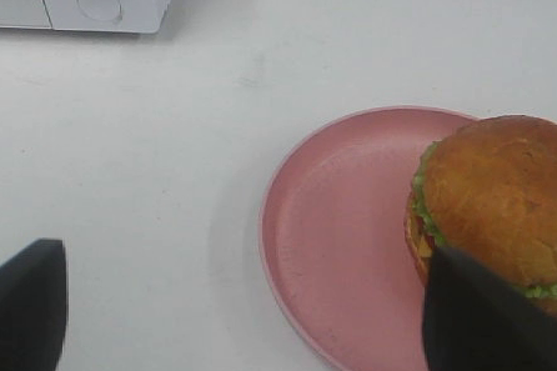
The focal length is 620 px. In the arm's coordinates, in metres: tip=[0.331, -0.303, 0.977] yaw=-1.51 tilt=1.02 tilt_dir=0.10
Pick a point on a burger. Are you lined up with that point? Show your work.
Burger: at (517, 204)
Spot straight below the gripper: below the picture
Offset right in the picture ≈ 0.118 m
Offset up in the picture ≈ 0.098 m
Picture right, in the arm's axes = (cos(yaw), sin(yaw)) = (cos(-1.51), sin(-1.51)) = (0.061, -0.998)
Picture up, in the arm's axes = (-sin(yaw), cos(yaw)) = (0.998, 0.061)
Move = offset right × picture right + offset up × picture up = 0.118 × (0.061, -0.998) + 0.098 × (0.998, 0.061) = (0.105, -0.112) m
New position = tip + move = (0.331, -0.303) + (0.105, -0.112) = (0.436, -0.415) m
Length of the move = √(0.105² + (-0.112)²) = 0.154 m
Lined up (within 0.02 m)? 0.154 ≥ 0.02, so no
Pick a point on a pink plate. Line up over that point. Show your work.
Pink plate: at (352, 249)
Spot straight below the gripper: below the picture
Offset right in the picture ≈ 0.054 m
Offset up in the picture ≈ 0.123 m
Picture right, in the arm's axes = (cos(yaw), sin(yaw)) = (cos(-1.51), sin(-1.51)) = (0.061, -0.998)
Picture up, in the arm's axes = (-sin(yaw), cos(yaw)) = (0.998, 0.061)
Move = offset right × picture right + offset up × picture up = 0.054 × (0.061, -0.998) + 0.123 × (0.998, 0.061) = (0.126, -0.046) m
New position = tip + move = (0.331, -0.303) + (0.126, -0.046) = (0.457, -0.349) m
Length of the move = √(0.126² + (-0.046)²) = 0.134 m
Already lined up (within 0.02 m)? 0.134 ≥ 0.02, so no
